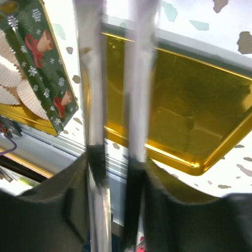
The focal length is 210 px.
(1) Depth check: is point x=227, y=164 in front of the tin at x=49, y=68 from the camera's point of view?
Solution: no
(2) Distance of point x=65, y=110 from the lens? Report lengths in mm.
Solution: Somewhere near 279mm.
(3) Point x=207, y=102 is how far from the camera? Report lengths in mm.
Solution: 205mm or so.
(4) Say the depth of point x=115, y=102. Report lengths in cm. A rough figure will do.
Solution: The camera is 27cm from point x=115, y=102.
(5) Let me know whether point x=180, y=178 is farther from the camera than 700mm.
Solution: no
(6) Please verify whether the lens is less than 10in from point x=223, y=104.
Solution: yes
